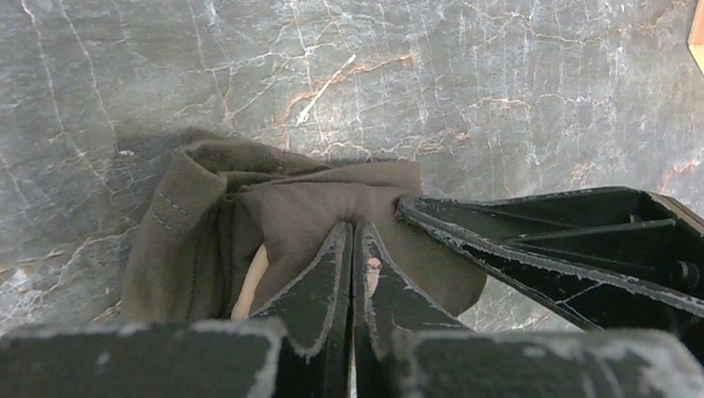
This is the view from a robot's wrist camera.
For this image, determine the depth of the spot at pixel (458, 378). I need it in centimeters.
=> 3.2 cm
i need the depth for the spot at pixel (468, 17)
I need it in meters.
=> 0.205 m
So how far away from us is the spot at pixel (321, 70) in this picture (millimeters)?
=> 165 mm
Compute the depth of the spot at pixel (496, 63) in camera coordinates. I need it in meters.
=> 0.220 m
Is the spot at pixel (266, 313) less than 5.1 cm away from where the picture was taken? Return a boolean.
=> False
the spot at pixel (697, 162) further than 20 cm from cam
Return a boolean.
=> True
